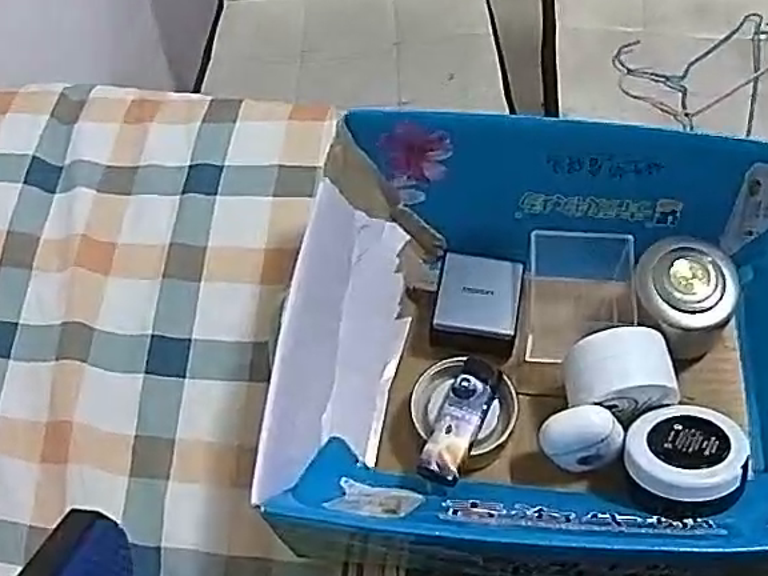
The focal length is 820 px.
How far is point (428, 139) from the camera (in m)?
0.51
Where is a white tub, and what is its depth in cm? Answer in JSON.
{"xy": [618, 366], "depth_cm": 46.8}
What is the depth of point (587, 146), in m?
0.50
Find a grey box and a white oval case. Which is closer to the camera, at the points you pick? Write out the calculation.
Grey box: at (478, 296), depth: about 51.9 cm
White oval case: at (578, 436), depth: about 46.0 cm
Depths: 46.0 < 51.9
Closer: white oval case
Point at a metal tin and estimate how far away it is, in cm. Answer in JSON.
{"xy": [684, 290], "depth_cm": 49.5}
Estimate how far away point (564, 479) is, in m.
0.49
